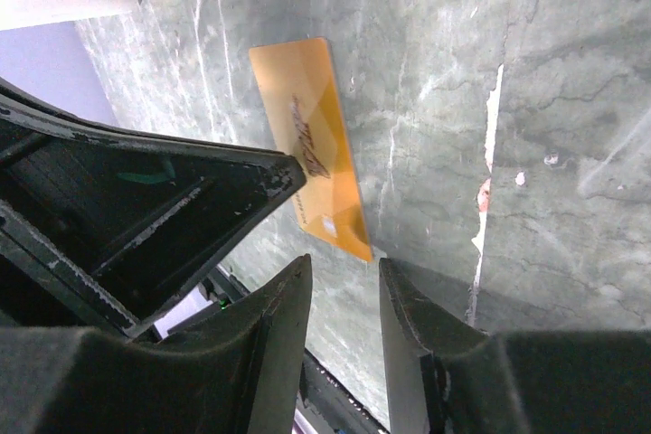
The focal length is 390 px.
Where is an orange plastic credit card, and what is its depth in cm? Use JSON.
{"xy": [292, 63], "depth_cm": 14.0}
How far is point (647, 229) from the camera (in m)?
0.075
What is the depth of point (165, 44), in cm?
23.1
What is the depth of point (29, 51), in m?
0.412
